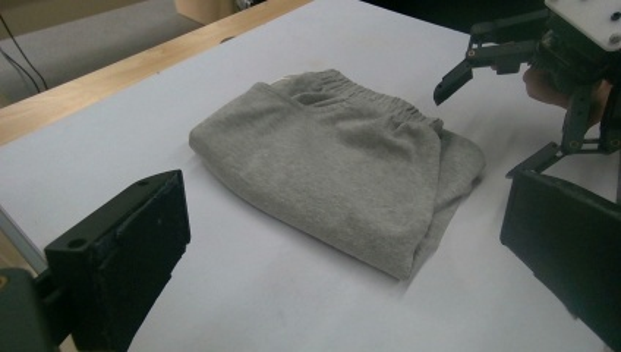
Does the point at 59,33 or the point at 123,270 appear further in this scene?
the point at 59,33

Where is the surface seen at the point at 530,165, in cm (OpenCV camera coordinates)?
(17.2, -0.9, 24.7)

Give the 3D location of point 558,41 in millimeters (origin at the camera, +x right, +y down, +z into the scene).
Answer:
(181, -98, 230)

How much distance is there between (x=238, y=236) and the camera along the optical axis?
0.254m

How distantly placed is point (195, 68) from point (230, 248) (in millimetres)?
277

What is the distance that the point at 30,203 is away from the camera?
266mm

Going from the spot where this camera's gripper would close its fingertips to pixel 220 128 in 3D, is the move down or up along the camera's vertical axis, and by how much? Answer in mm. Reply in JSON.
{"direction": "up", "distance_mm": 44}

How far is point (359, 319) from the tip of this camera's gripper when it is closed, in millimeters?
142

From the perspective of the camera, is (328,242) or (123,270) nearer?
(123,270)

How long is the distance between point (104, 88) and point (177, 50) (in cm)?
12.6

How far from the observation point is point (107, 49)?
5.801 ft

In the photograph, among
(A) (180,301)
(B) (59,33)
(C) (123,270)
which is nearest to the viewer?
(C) (123,270)

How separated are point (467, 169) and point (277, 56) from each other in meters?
0.296

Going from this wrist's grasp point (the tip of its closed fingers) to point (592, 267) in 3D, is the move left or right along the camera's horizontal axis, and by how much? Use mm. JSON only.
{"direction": "right", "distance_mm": 51}

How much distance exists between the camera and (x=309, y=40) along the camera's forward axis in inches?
18.95

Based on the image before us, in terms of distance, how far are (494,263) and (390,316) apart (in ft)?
0.321

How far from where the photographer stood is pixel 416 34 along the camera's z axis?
507 mm

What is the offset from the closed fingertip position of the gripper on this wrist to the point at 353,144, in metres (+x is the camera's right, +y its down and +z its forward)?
(0.031, -0.032, 0.189)

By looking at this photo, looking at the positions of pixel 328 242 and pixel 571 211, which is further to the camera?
pixel 328 242

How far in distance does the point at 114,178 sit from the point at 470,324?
1.028 feet

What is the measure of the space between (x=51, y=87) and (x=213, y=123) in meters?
1.739

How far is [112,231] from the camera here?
6.1 cm

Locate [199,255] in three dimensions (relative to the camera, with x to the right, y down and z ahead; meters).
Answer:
(-0.084, 0.060, 0.241)

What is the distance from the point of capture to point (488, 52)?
264 mm

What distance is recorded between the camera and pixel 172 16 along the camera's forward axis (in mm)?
2070

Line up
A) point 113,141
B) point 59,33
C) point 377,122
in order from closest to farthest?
point 377,122, point 113,141, point 59,33

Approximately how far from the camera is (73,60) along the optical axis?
1.677 metres
